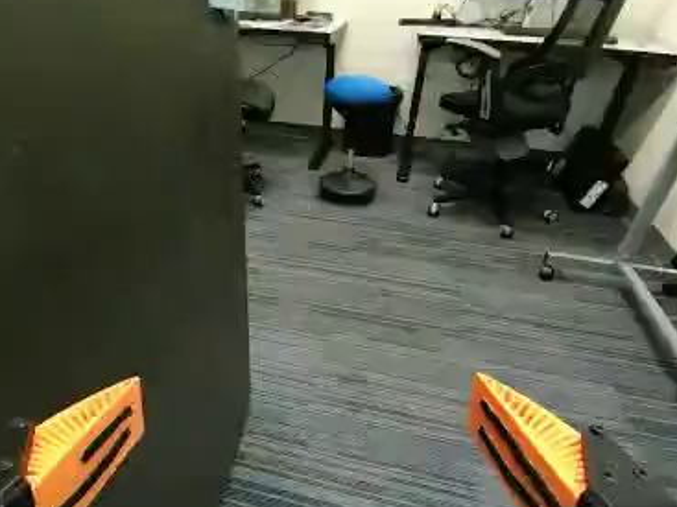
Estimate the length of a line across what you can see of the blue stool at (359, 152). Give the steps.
Real span ≈ 62.0 cm
Opposite edges: (356, 204), (364, 77)
Apparent span = √((364 − 356)² + (204 − 77)²) = 127 px
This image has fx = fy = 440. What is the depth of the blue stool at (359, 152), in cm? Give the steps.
Distance from the camera = focal length × real span ÷ apparent span = 440 × 62.0 ÷ 127 = 214.8 cm
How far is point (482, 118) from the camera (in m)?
1.985
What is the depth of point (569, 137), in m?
2.749
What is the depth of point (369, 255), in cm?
197.8
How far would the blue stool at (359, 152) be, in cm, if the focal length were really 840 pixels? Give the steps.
Distance from the camera = focal length × real span ÷ apparent span = 840 × 62.0 ÷ 127 = 410.1 cm
